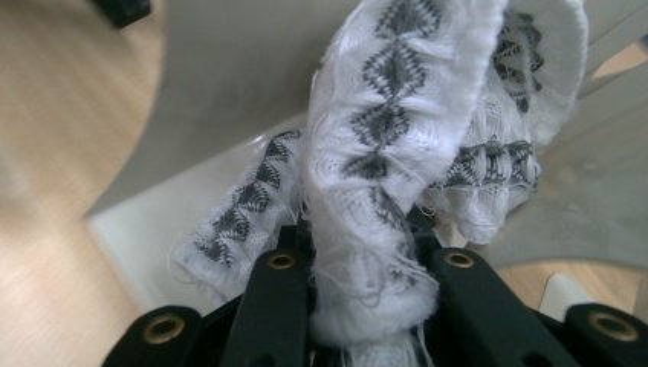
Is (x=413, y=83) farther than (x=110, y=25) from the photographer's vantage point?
No

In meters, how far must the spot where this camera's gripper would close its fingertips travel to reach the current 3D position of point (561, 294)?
0.110

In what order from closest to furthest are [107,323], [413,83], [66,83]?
1. [413,83]
2. [107,323]
3. [66,83]

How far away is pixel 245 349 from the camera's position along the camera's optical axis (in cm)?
4.9

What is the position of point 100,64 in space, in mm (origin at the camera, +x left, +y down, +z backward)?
(77, -41, -113)

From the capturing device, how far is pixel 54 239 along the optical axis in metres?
0.089

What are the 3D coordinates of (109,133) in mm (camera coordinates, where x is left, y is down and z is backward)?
(68, -16, -105)

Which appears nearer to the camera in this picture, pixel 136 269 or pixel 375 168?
pixel 375 168

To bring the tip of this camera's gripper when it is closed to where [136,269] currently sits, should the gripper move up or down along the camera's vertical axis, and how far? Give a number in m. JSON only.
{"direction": "down", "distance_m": 0.018}

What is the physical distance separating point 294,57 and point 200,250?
2.26 inches

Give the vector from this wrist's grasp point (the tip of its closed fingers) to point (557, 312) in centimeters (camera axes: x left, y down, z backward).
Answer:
(-9.0, 4.8, -2.7)

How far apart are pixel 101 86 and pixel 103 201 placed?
42mm

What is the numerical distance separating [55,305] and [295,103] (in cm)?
8.6

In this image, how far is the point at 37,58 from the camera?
10.7 centimetres

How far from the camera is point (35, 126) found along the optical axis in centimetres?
9.9

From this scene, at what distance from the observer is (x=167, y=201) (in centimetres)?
10.3

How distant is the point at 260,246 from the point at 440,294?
0.046m

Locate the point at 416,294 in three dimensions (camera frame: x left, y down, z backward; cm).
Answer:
(-1.7, 2.1, -6.2)

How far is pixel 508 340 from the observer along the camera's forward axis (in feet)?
0.162

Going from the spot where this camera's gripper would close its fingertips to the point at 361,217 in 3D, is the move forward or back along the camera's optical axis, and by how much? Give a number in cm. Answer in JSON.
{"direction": "back", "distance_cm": 4.7}

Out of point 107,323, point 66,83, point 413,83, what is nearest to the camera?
point 413,83

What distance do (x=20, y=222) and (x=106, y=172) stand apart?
24mm

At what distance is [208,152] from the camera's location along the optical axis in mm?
110

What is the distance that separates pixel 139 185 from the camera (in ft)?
0.329

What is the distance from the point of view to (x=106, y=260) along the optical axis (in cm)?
9.1

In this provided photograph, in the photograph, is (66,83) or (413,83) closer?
(413,83)
